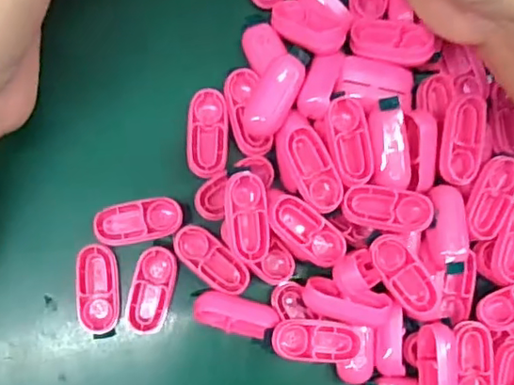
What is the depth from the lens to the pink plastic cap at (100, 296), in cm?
22.4
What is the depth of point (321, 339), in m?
0.220
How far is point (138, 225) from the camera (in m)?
0.223
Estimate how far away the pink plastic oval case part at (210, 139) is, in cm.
22.8
